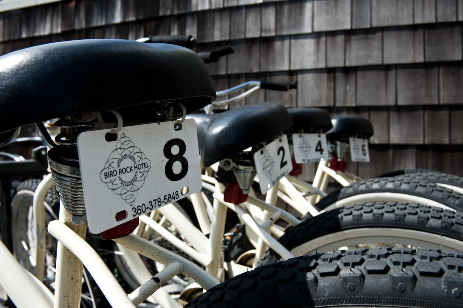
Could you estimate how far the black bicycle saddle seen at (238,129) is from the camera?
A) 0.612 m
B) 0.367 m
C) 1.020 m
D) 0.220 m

C)

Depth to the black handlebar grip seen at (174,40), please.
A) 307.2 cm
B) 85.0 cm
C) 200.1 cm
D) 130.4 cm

D)

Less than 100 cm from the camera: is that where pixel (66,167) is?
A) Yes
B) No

A)

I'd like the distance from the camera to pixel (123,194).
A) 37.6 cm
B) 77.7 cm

B)

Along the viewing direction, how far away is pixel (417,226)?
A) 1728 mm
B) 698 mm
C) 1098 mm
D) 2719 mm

C)

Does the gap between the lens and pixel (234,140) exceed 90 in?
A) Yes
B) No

B)

